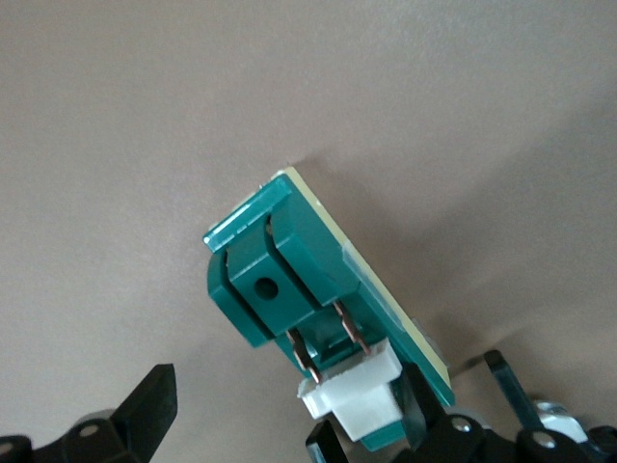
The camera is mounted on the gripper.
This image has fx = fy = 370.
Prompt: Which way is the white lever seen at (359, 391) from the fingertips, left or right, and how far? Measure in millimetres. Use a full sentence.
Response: Laterally, the white lever seen at (359, 391) lies away from the gripper tips by 28 mm right.

